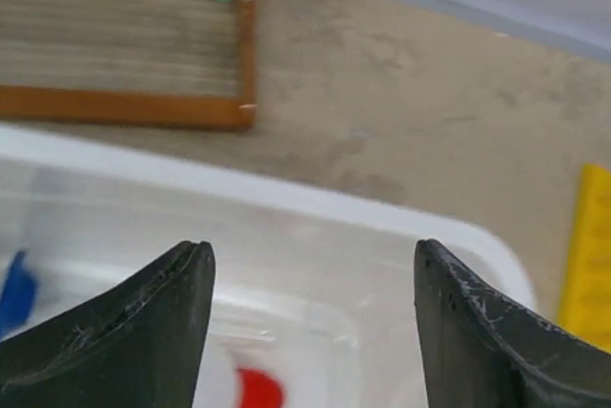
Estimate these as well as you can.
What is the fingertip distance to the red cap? Roughly 0.268 m
